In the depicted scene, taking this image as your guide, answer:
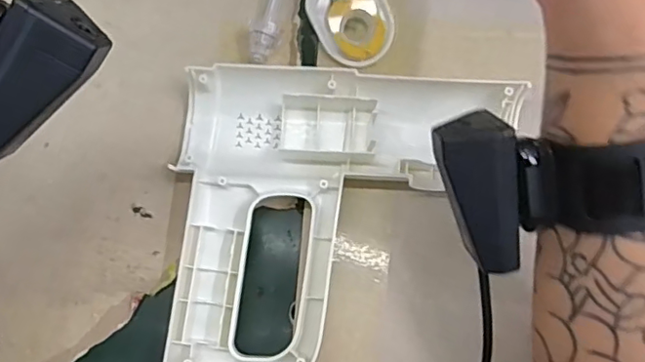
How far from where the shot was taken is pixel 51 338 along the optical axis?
341mm

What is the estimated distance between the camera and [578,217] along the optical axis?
0.23 m

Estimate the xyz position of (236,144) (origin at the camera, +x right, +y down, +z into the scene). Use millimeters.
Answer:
(-55, -23, 357)

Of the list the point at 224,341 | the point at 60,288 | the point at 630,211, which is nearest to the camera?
the point at 630,211

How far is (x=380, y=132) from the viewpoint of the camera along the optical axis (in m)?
0.35

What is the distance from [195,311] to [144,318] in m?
0.04

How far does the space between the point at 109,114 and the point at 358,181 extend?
0.17 meters

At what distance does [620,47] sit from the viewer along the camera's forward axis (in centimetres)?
20.5

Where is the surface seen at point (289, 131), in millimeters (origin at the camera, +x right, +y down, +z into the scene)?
(-21, -31, 360)

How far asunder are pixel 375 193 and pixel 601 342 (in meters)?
0.16

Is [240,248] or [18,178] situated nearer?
[240,248]

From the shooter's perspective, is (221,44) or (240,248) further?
(221,44)

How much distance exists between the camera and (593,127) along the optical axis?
22.1cm

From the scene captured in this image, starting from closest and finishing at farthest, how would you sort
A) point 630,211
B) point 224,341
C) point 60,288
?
point 630,211
point 224,341
point 60,288

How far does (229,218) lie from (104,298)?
0.09 metres

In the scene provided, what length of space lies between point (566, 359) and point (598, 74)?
0.401ft

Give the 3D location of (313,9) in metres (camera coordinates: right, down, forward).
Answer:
(-0.006, -0.109, 0.362)

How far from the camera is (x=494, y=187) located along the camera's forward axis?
0.788 feet

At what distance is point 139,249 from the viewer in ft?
1.14

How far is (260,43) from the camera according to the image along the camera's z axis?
36.0cm

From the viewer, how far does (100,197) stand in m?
0.35

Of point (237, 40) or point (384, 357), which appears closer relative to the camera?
point (384, 357)

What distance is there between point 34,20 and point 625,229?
0.746ft
